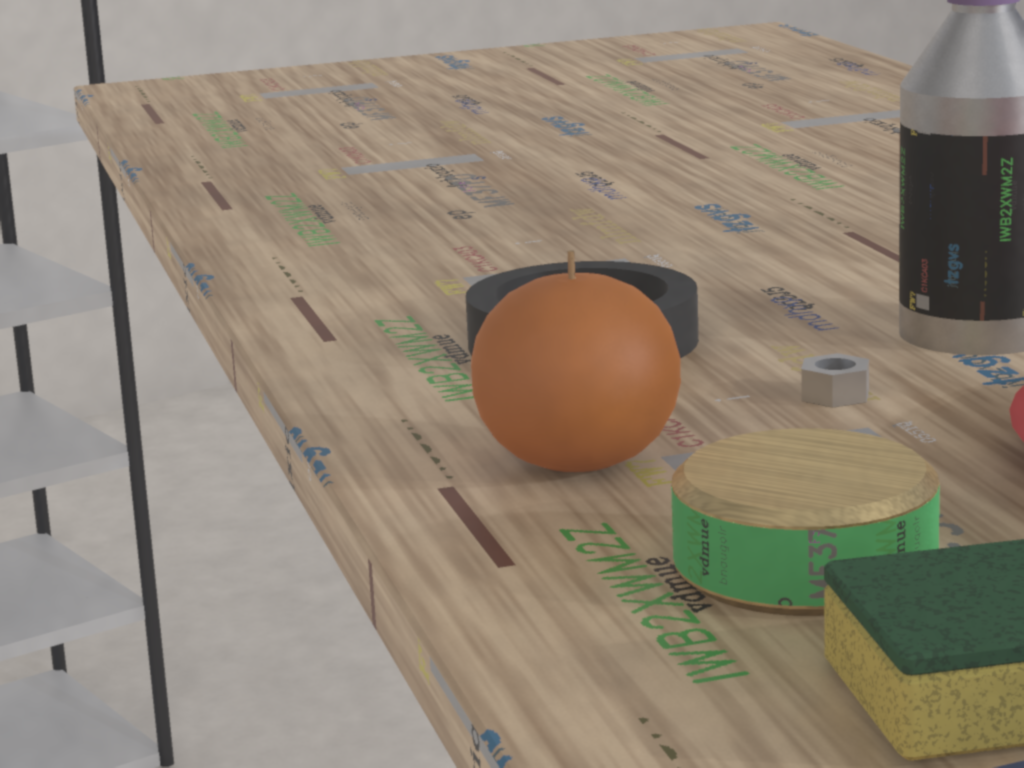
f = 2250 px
Q: Point (660, 504) is how far from the camera?
A: 0.79 metres
Q: i need the depth for the nut at (835, 380)
A: 0.88 metres
Q: Could you check which is nearer to the camera, the can at (796, 513) or point (647, 404)?
A: the can at (796, 513)
Q: Work out whether point (884, 131) or point (706, 565) is the more distant one.
A: point (884, 131)
Q: Between point (881, 576) and point (683, 336), how much farther out is the latter?
A: 0.32 metres
Q: 2 metres — is point (153, 375) closer than that to the camera? (yes/no)
A: no
Q: Could you work out the distance between the can at (796, 513) and the nut at (835, 380)?
A: 0.21 metres
